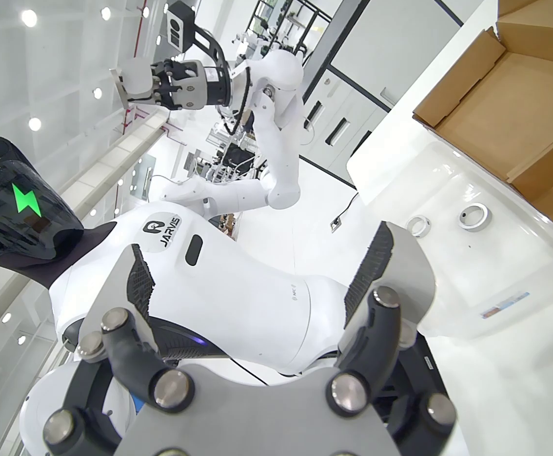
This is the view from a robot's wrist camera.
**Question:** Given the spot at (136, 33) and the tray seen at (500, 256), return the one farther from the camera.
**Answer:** The spot at (136, 33) is further away.

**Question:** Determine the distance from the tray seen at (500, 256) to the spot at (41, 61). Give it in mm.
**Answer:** approx 4666mm

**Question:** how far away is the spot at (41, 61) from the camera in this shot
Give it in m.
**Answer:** Somewhere near 2.662m.

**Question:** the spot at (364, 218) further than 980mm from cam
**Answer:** yes

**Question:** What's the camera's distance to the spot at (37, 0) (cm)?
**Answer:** About 228.2cm from the camera.

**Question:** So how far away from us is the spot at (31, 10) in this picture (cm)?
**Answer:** It's about 227.7cm away.

